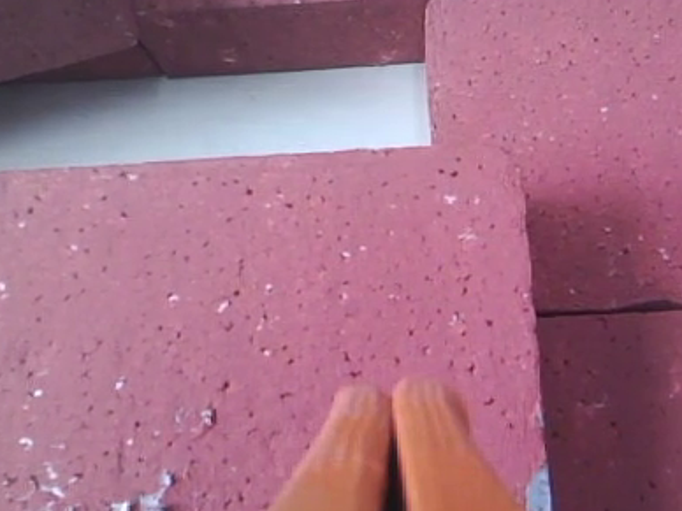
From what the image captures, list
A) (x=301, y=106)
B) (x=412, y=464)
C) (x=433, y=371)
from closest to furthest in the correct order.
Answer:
(x=412, y=464), (x=433, y=371), (x=301, y=106)

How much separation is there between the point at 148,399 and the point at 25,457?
0.110ft

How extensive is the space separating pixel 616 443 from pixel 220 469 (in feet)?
0.378

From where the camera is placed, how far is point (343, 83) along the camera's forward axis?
35.6 cm

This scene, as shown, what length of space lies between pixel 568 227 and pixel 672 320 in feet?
0.139

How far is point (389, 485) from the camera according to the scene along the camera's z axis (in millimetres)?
98

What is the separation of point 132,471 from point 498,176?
4.75 inches

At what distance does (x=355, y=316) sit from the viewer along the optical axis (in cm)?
22.6

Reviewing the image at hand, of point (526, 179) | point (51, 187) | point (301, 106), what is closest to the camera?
point (51, 187)

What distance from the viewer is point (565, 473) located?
253mm

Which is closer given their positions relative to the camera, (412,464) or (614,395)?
(412,464)

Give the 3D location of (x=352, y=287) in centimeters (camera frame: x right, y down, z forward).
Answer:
(0.3, 0.8, 22.9)

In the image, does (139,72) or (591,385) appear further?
(139,72)

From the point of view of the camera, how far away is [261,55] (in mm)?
349

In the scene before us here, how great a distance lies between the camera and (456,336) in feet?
0.723

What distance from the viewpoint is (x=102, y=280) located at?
0.790 feet

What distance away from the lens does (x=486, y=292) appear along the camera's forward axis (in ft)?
0.729

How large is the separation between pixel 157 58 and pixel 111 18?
0.053 metres

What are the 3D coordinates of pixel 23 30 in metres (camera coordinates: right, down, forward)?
(-0.105, -0.075, 0.295)

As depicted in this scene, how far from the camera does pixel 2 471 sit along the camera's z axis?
230mm

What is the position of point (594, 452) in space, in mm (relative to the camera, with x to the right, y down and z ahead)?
(75, 58, 254)

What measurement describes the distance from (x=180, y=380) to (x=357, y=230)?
6.0cm

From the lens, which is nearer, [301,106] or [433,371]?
[433,371]
